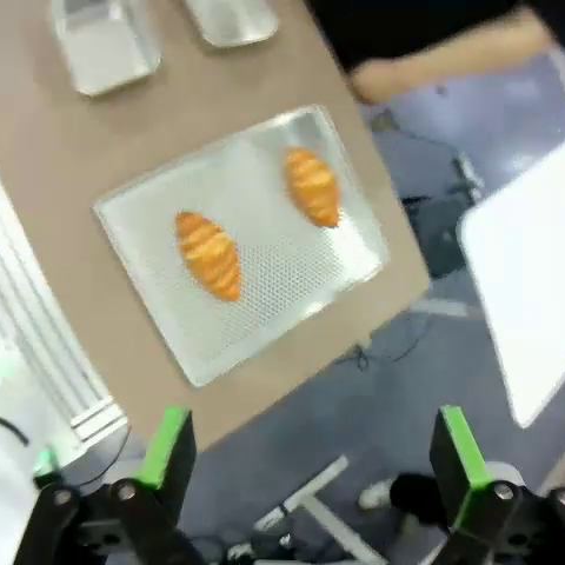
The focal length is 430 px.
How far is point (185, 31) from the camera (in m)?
0.573
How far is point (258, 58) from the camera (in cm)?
63.7
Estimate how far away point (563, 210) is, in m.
1.091
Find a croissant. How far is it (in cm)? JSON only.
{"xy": [206, 247], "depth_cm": 56.7}
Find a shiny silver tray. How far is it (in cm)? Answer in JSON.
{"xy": [227, 22], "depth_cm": 60.8}
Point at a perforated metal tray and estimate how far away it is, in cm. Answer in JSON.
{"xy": [298, 265], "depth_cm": 68.4}
